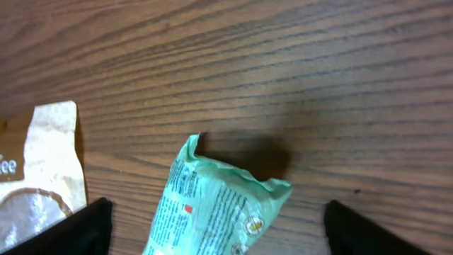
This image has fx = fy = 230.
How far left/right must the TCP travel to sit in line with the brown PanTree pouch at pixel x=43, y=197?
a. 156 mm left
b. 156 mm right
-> a
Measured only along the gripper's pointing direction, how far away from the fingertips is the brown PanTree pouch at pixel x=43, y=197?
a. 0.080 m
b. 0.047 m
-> a
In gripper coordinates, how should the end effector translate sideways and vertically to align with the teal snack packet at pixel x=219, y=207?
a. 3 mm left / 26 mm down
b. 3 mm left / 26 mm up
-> a
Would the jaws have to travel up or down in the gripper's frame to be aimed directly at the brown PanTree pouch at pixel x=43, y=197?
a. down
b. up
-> a
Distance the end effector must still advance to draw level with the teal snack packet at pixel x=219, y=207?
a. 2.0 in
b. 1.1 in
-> b
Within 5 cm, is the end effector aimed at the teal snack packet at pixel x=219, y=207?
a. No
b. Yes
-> b
